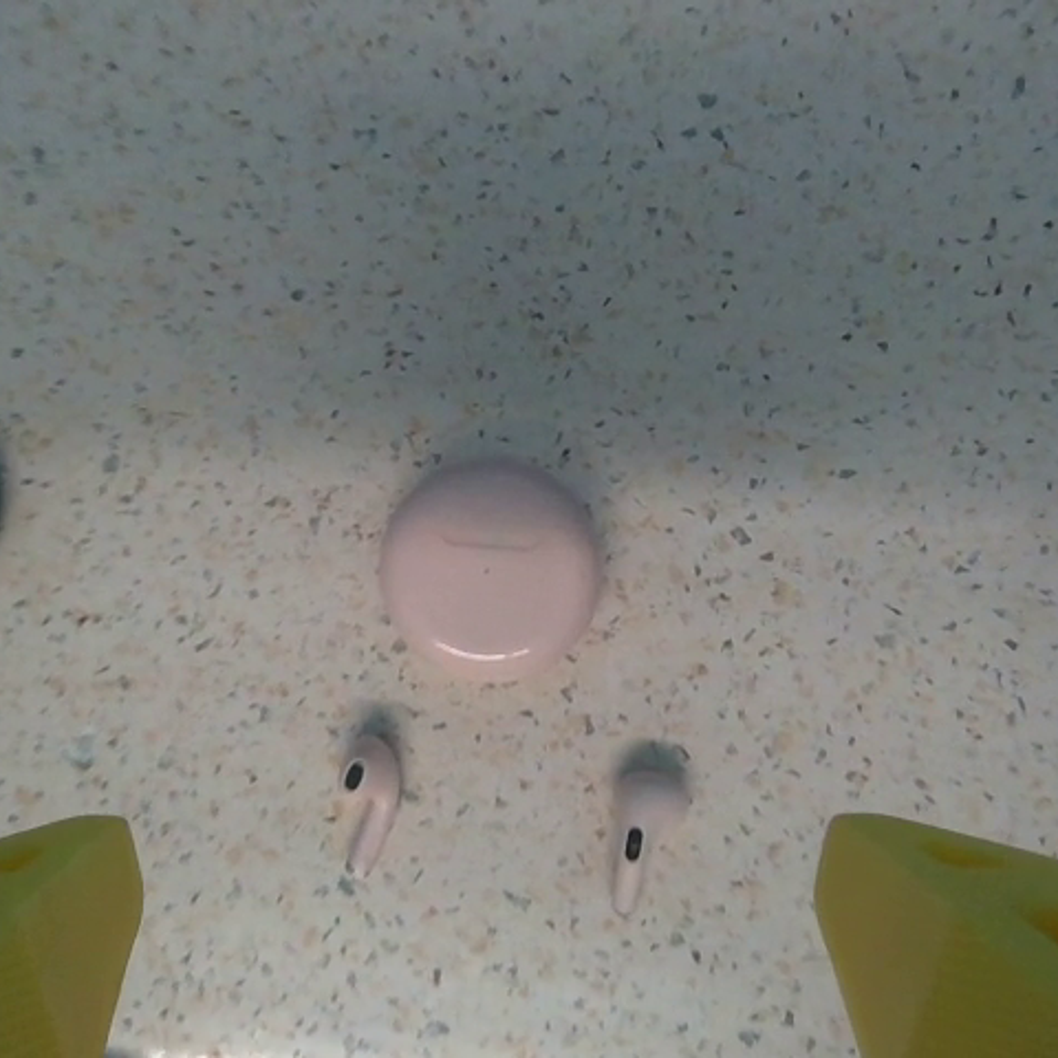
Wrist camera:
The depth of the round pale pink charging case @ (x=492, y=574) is 18.6 cm.
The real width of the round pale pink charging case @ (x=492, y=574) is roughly 4.7 cm.
